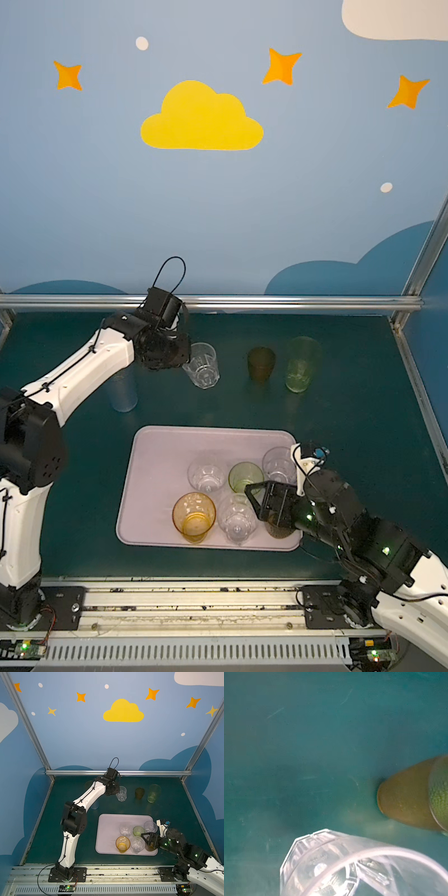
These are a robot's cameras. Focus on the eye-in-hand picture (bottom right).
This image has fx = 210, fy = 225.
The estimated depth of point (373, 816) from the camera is 28.5 centimeters.
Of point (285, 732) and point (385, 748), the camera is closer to point (285, 732).
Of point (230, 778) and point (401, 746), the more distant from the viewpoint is point (401, 746).
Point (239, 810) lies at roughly 20.1 centimeters from the camera.
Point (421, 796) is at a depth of 23.3 centimeters.
